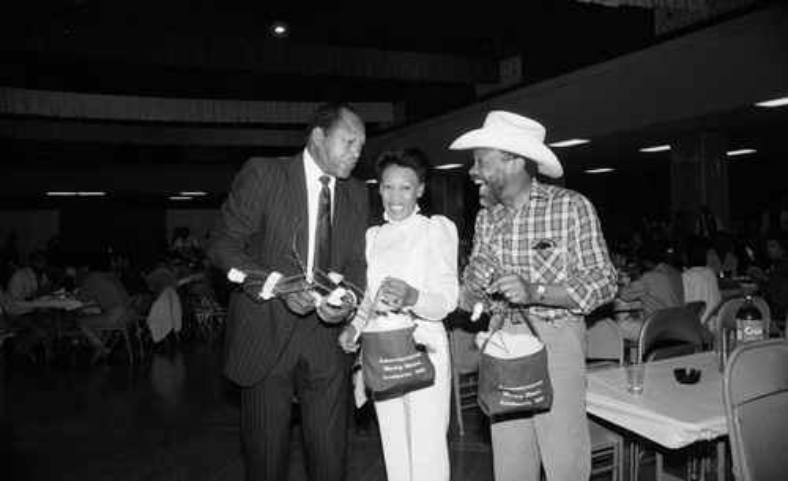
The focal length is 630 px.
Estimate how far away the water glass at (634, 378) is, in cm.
255.2
